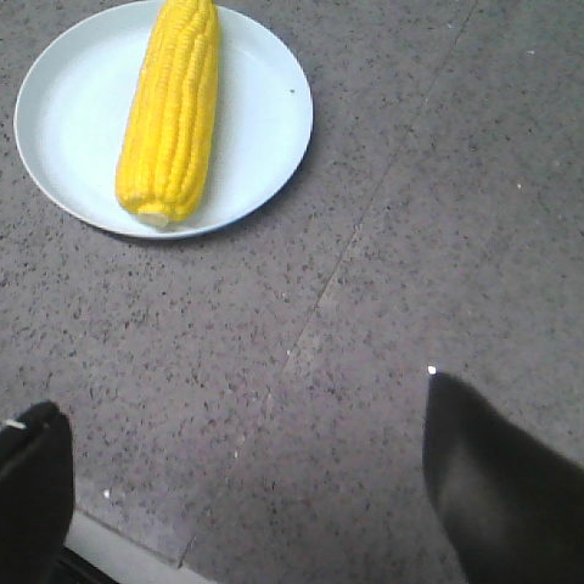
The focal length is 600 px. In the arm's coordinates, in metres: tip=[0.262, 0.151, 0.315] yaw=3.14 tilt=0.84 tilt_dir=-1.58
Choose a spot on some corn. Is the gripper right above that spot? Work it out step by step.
Corn: pixel (169, 110)
Spot straight below the gripper: (256, 532)
Error right in the picture ≈ -0.043 m
Error up in the picture ≈ 0.220 m
Picture right, in the arm's axes = (cos(yaw), sin(yaw)) = (cos(3.14), sin(3.14)) = (-1.000, 0.002)
Picture up, in the arm's axes = (-sin(yaw), cos(yaw)) = (-0.002, -1.000)
Move = error right · picture right + error up · picture up = -0.043 · (-1.000, 0.002) + 0.220 · (-0.002, -1.000) = (0.043, -0.220) m
Target = tip + move = (0.262, 0.151) + (0.043, -0.220) = (0.305, -0.069) m
Distance to move = √(0.043² + (-0.220)²) = 0.224 m
Lined up (within 0.02 m)? 0.224 ≥ 0.02, so no
